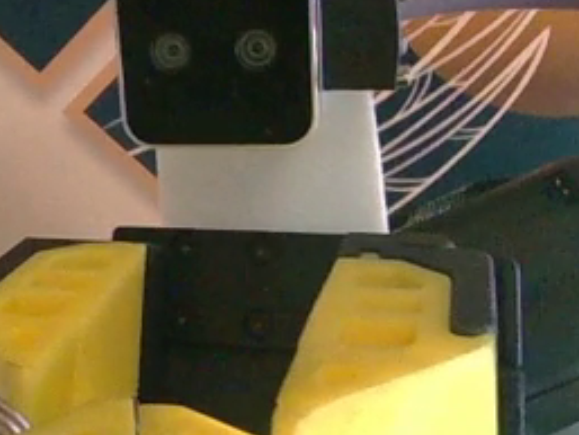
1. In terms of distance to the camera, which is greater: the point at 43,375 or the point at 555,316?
The point at 555,316
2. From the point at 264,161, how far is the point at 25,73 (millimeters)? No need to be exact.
469 millimetres
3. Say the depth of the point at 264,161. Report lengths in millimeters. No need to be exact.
196 millimetres
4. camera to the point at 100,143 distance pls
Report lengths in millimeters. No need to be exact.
645 millimetres
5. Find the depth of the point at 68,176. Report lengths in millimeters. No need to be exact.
654 millimetres
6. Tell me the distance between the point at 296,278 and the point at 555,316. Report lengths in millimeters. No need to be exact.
92 millimetres
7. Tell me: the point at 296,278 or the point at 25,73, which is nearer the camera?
The point at 296,278
